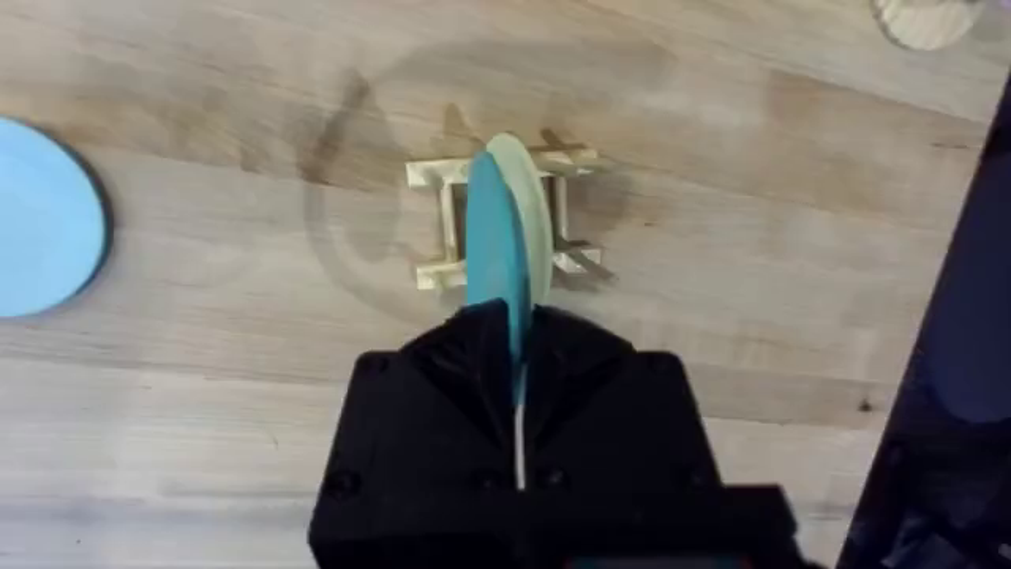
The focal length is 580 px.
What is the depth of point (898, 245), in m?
0.47
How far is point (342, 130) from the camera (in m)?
0.36
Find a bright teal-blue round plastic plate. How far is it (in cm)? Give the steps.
Pixel: (54, 223)
Opposite edges: (54, 143), (54, 305)
Size in the image = 305 - 143 = 162 px
Real size: about 9.4 cm
Depth = focal length * real size / size in the image = 580 * 9.4 / 162 = 33.7 cm
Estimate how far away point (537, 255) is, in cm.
27.8
